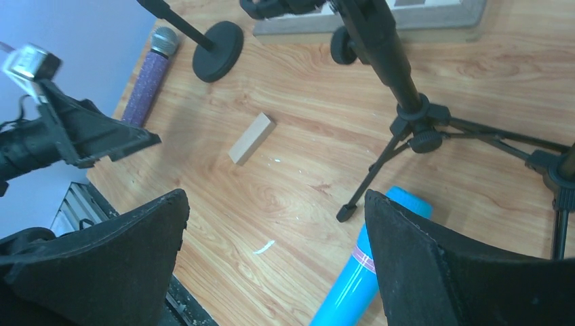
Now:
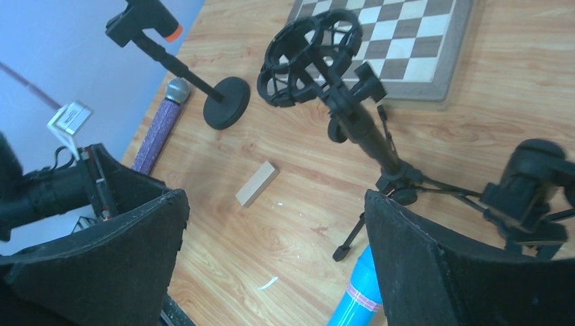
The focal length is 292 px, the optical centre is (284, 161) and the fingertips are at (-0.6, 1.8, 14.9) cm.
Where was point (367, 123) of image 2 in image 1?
[386, 21]
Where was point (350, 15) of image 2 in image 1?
out of view
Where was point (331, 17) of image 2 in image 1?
out of view
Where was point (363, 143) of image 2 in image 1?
[376, 61]
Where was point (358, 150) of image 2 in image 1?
[366, 95]
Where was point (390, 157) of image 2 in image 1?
[410, 86]
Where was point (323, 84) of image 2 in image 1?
out of view
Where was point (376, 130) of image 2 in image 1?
[397, 38]
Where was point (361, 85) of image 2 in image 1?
out of view
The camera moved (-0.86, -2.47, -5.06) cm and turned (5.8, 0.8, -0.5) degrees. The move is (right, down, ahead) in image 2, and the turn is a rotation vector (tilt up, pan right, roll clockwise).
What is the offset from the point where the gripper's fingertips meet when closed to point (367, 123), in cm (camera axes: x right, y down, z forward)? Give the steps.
Match in image 1: (386, 21)
Lens distortion: small
Without the rotation = (386, 21) rotated by (-5.8, -0.8, 0.5) degrees = (378, 57)
Parallax in y = 57 - 123 = -66 px
Pixels from centre = 57 - 161 = -104 px
Depth = (focal length * move down - pixels from centre * move ahead) / parallax = (292 * (-2.47) - (-104) * (-5.06)) / (-66) = (-721.24 - 526.24) / (-66) = -1247.48 / (-66) = 18.9 cm
Right of the camera = (x - centre x) * depth / focal length = (367 - 284) * 18.9 / 292 = 5.4 cm
Down from the camera = (y - centre y) * depth / focal length = (123 - 161) * 18.9 / 292 = -2.5 cm
Offset = (right, down, depth) - fingertips = (5.4, -2.5, 18.9) - (-0.6, 1.8, 14.9) = (6.0, -4.3, 4.0) cm
Is that point where the fingertips would close? no
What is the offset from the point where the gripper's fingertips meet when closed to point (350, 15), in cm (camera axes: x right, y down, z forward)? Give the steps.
Match in image 1: out of view, so can't triangulate
Estimated depth ~ 22.0 cm
Right of the camera = (x - centre x) * depth / focal length = (350 - 284) * 22.0 / 292 = 5.0 cm
Down from the camera = (y - centre y) * depth / focal length = (15 - 161) * 22.0 / 292 = -11.0 cm
Offset = (right, down, depth) - fingertips = (5.0, -11.0, 22.0) - (-0.6, 1.8, 14.9) = (5.6, -12.8, 7.1) cm
Is that point where the fingertips would close? no
